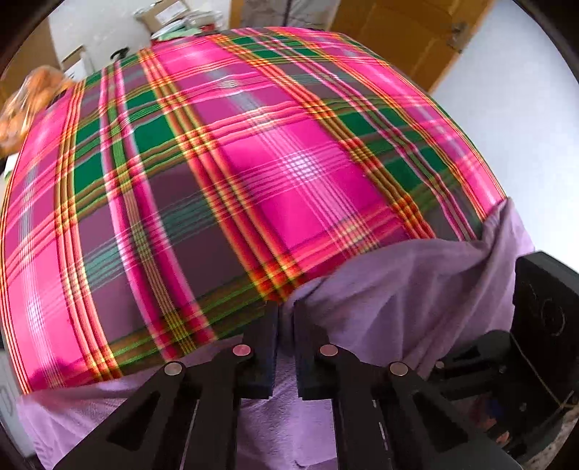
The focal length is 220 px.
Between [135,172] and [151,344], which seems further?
[135,172]

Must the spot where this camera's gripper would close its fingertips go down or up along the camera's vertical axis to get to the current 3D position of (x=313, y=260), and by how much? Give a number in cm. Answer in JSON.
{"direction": "up", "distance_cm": 2.6}

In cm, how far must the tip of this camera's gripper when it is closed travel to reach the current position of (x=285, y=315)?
2.0

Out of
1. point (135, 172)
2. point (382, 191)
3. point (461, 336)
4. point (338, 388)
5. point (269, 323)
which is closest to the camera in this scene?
point (338, 388)

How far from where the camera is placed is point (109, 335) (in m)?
0.105

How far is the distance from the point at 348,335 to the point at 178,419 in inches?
3.88

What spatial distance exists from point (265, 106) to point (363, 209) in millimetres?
140

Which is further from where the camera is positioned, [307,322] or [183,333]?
[183,333]

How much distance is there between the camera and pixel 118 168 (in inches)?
5.61

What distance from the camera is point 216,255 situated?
137 millimetres

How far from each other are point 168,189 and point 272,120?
11.3 centimetres

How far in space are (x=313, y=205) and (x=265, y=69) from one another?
0.707 ft

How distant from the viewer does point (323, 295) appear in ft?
0.393

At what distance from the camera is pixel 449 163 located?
0.225 m

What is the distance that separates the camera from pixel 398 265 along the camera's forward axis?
0.134 m

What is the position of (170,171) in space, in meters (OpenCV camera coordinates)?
(-0.092, -0.060, 0.150)

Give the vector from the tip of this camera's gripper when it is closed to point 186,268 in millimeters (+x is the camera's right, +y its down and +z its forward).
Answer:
(-64, -22, 0)

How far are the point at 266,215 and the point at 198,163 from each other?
0.234 feet

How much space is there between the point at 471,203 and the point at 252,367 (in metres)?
0.300

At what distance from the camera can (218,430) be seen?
39 millimetres

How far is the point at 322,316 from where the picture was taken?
116 millimetres

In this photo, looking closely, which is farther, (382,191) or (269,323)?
(382,191)

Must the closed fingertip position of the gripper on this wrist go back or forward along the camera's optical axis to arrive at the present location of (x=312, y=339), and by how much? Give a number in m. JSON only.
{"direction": "back", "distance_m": 0.047}

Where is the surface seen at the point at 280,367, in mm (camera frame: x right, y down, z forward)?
(-4, 62, 104)

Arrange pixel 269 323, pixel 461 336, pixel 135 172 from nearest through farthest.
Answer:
pixel 269 323
pixel 461 336
pixel 135 172

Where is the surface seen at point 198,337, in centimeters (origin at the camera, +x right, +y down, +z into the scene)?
(-5.4, 5.3, 11.9)

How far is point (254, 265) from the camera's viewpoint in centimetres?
13.9
